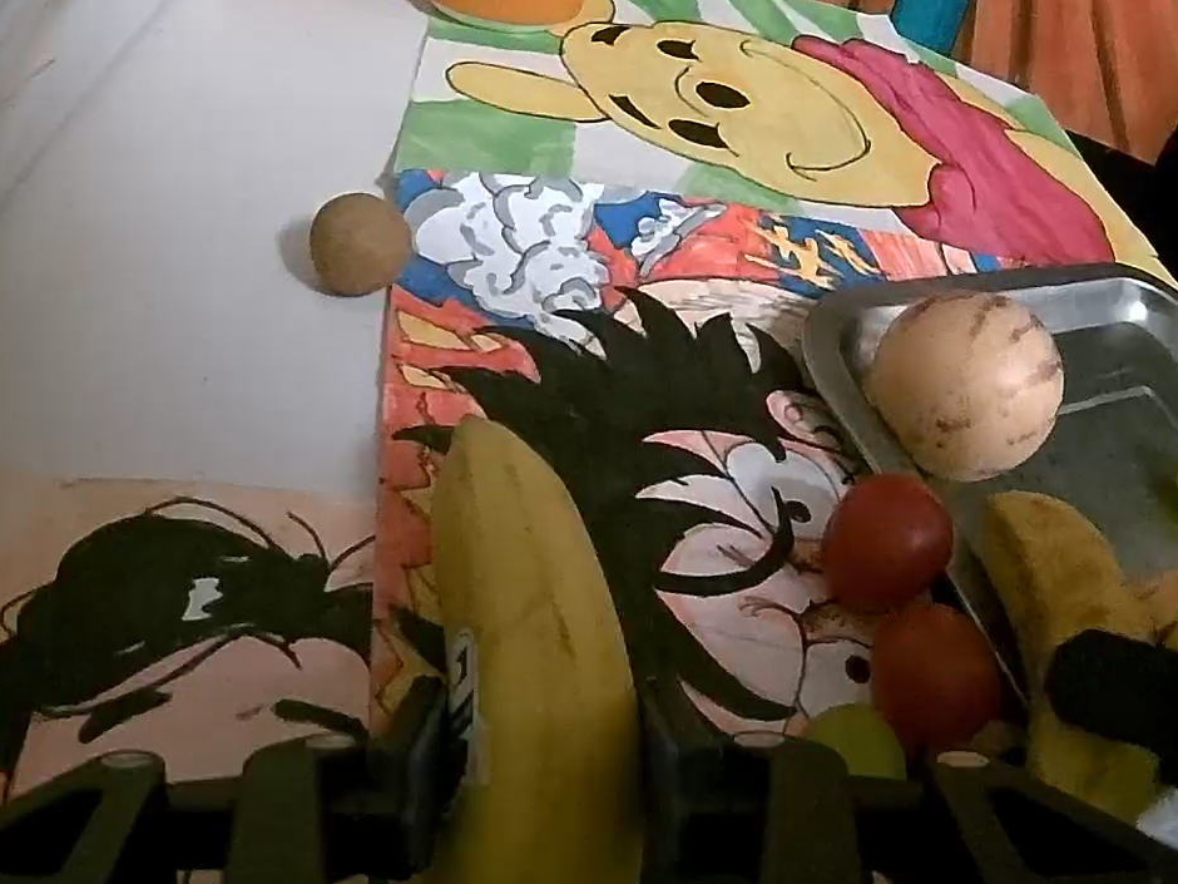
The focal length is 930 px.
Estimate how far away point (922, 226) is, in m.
0.344
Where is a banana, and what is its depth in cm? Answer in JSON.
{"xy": [544, 839], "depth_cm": 12.1}
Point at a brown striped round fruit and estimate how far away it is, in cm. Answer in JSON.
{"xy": [969, 370], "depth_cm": 21.6}
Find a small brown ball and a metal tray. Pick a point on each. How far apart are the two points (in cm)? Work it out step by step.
Small brown ball: pixel (356, 233), depth ≈ 23.3 cm
Metal tray: pixel (1149, 381), depth ≈ 29.3 cm
Offset across the image ≈ 27.7 cm
Depth offset = 29.3 − 23.3 = 6.0 cm
Straight-line distance = √(offset across the image² + depth offset²) = √(27.7² + 6.0²) = 28.3 cm
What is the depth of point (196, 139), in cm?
27.9
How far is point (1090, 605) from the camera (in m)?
0.171
